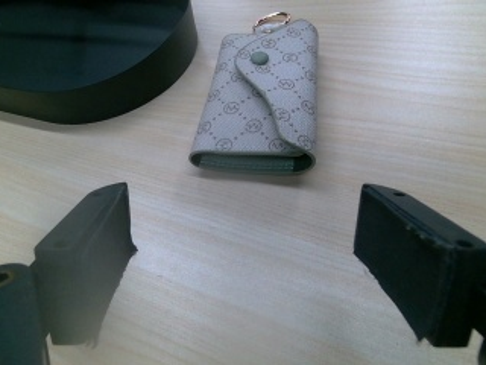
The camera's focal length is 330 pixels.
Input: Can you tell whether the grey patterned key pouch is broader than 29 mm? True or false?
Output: true
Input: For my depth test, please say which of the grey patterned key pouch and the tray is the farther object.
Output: the tray
